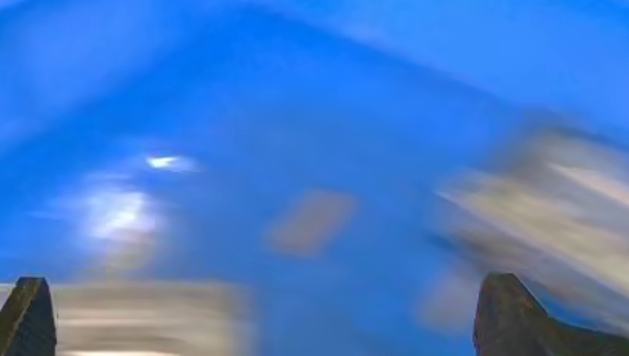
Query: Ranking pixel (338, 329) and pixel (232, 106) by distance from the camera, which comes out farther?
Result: Pixel (232, 106).
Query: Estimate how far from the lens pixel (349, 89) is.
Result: 344 mm.
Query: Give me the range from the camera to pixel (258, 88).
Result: 339 mm.
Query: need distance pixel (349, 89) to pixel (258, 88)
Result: 45 mm.
